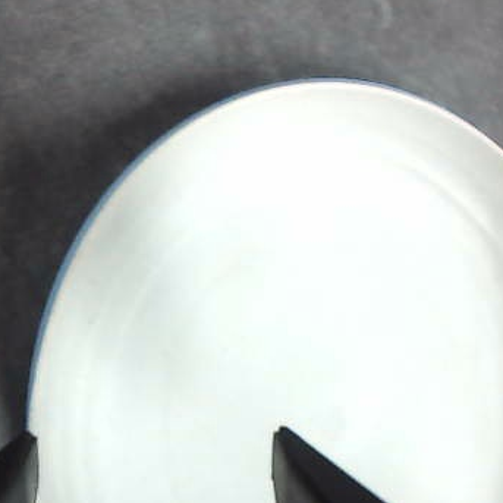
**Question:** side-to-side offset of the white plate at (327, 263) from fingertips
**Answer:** Maybe 6 cm right.

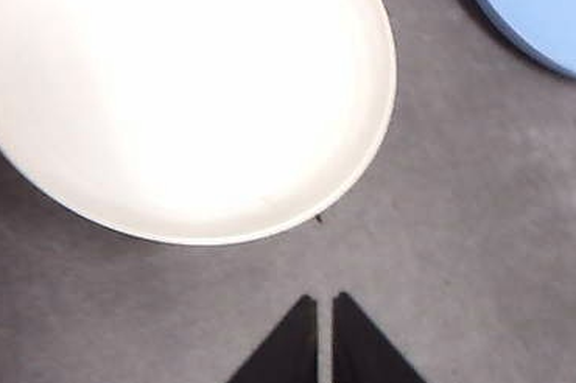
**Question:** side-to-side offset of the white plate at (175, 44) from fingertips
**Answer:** Maybe 8 cm left.

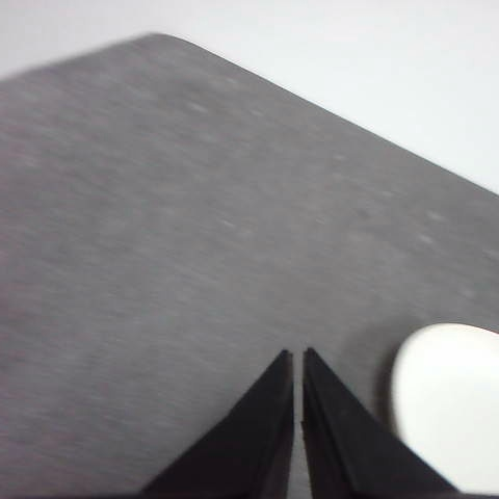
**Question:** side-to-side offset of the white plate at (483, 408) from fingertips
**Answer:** Maybe 12 cm right.

